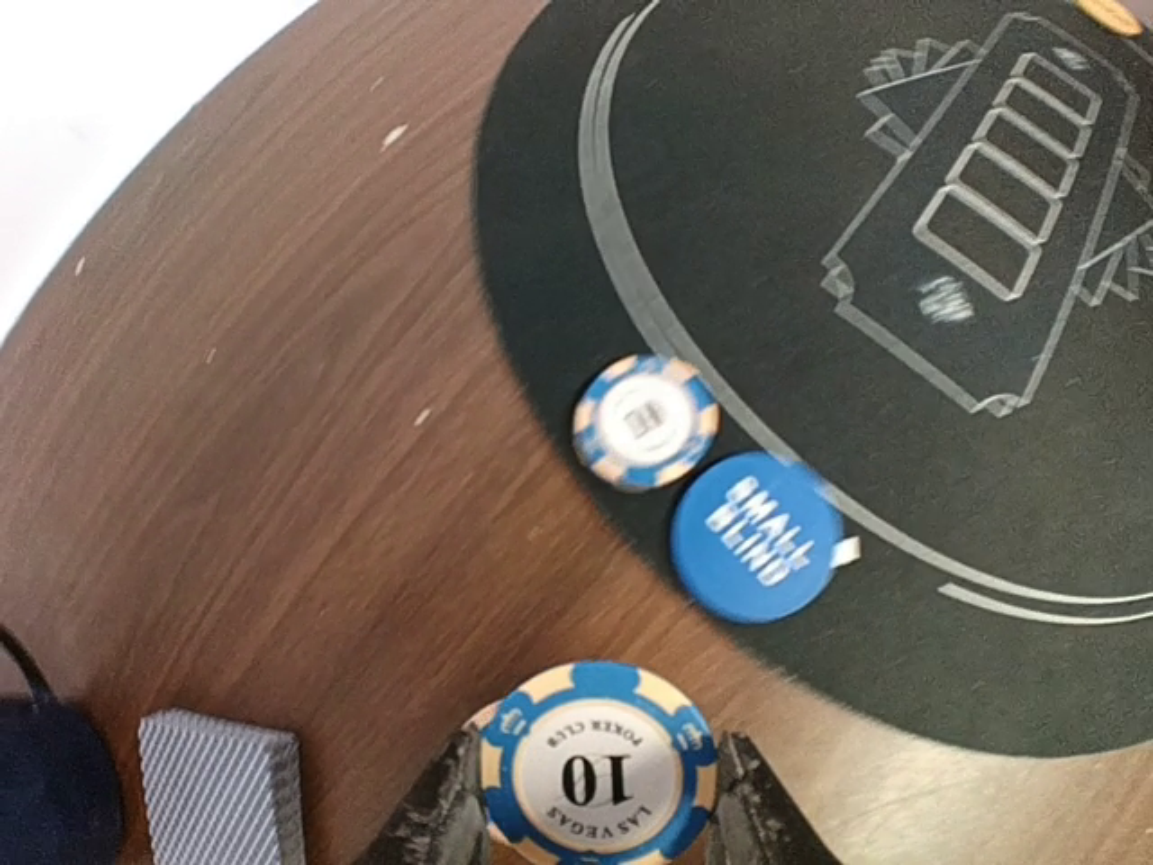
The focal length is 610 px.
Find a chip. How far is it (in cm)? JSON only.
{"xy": [597, 772], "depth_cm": 8.7}
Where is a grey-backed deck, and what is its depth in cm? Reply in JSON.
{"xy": [220, 788], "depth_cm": 15.4}
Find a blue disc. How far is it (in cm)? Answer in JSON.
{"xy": [753, 536], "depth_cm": 16.9}
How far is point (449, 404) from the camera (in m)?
0.199
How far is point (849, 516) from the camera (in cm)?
17.1
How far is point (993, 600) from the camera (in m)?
0.157
